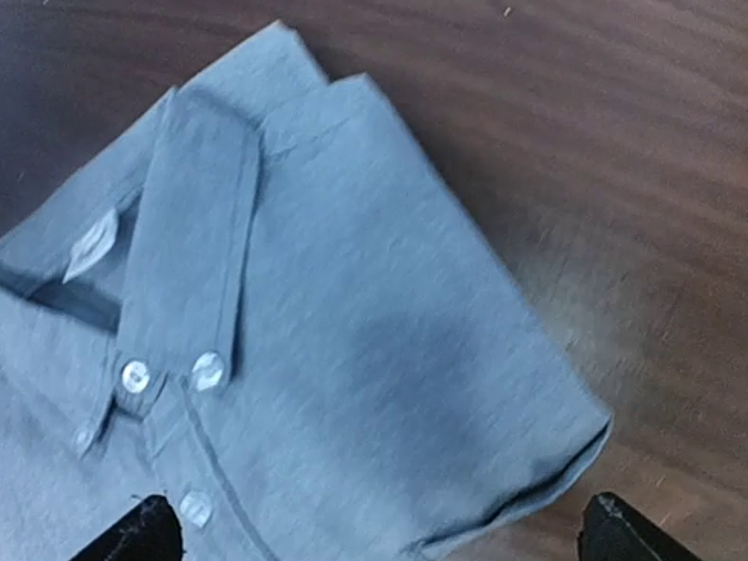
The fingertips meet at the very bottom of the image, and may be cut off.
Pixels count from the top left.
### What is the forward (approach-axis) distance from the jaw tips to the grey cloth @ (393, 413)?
That'd be 6.0 centimeters.

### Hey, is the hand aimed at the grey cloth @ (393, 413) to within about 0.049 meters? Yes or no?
Yes.

